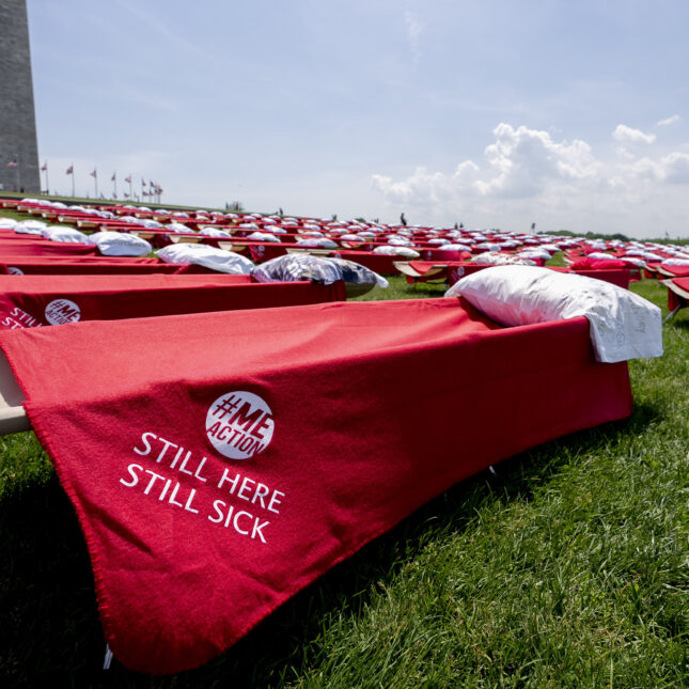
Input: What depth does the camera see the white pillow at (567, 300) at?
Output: Roughly 159.5 centimetres.
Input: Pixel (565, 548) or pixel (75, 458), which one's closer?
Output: I'd say pixel (75, 458).
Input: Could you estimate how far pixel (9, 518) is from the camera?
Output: Depth: 114.7 centimetres.
